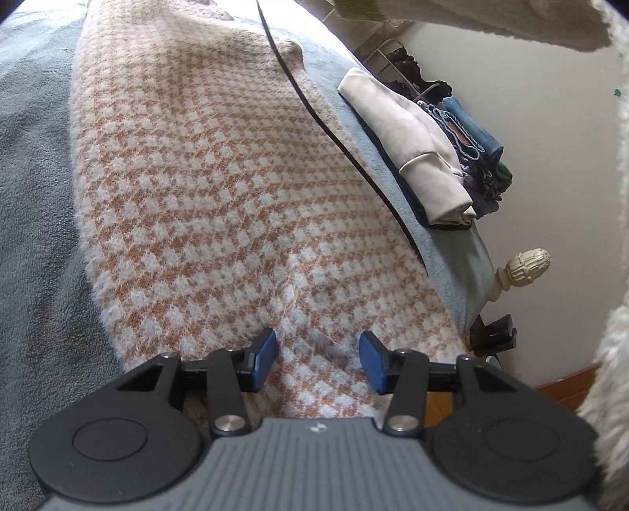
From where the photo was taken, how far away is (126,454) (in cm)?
4.4

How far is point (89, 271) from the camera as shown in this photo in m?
0.115

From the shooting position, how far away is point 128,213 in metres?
0.136

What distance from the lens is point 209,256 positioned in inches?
6.29

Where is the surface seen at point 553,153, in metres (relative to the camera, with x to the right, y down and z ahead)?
(1.317, -0.631, 1.124)

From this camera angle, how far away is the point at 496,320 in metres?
1.476

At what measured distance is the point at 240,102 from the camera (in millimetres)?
214

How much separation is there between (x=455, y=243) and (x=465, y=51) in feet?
5.367

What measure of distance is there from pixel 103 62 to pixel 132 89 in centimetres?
5.1

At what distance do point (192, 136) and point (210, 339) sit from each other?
14.0 cm

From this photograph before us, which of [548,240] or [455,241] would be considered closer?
[455,241]

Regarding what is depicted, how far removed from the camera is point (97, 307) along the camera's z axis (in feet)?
0.373

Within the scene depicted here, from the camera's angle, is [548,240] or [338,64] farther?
[548,240]

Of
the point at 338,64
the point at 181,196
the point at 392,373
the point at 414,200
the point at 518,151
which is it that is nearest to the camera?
the point at 392,373

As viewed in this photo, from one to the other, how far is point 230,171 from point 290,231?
0.059 m

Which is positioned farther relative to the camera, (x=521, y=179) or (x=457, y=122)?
(x=521, y=179)

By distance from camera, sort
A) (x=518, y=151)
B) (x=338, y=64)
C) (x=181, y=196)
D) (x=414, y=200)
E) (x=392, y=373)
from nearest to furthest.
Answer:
1. (x=392, y=373)
2. (x=181, y=196)
3. (x=414, y=200)
4. (x=338, y=64)
5. (x=518, y=151)

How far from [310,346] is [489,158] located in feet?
1.969

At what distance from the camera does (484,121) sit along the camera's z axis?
134.3cm

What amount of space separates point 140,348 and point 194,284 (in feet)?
0.151

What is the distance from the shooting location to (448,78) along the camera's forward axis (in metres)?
1.380

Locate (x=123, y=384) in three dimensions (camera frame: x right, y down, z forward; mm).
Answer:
(-57, 35, 69)

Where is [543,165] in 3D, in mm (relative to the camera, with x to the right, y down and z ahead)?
(1269, -565, 1191)
